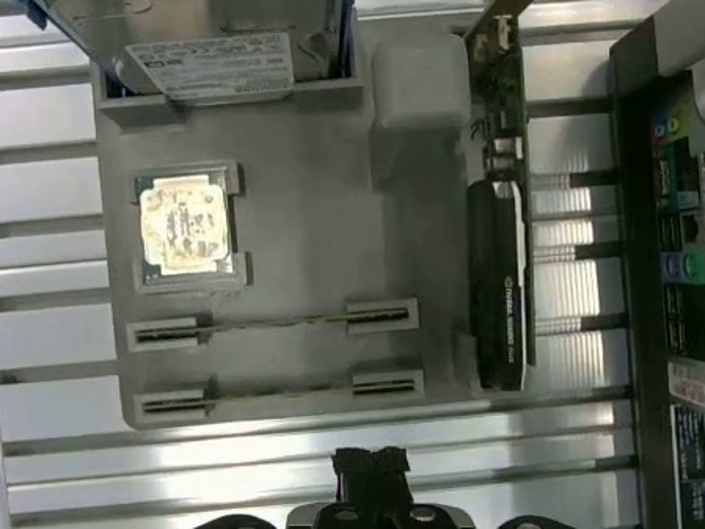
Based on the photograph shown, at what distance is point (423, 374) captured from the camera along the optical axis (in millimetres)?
305

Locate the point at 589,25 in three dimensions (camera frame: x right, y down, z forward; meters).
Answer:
(0.130, -0.131, 0.345)

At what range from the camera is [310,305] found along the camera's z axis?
32.8 centimetres

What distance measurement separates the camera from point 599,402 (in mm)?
344

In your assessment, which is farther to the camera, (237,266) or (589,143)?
(589,143)

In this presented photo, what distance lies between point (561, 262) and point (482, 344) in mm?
91

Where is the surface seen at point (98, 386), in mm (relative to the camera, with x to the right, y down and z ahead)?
(-139, 67, 329)

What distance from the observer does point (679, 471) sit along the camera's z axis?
32.6 cm

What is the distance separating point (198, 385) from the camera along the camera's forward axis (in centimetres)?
32.2

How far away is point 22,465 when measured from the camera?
12.92 inches

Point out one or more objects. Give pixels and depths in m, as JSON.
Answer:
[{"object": "hard drive", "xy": [209, 8], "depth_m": 0.205}]

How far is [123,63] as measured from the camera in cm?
24.6

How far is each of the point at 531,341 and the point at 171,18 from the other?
0.19 metres

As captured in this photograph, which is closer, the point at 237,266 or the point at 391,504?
the point at 391,504

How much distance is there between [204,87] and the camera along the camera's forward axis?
28.5cm

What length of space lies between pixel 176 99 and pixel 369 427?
7.84 inches

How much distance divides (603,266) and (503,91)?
0.421 ft

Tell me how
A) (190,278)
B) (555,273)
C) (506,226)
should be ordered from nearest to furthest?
(506,226) → (190,278) → (555,273)
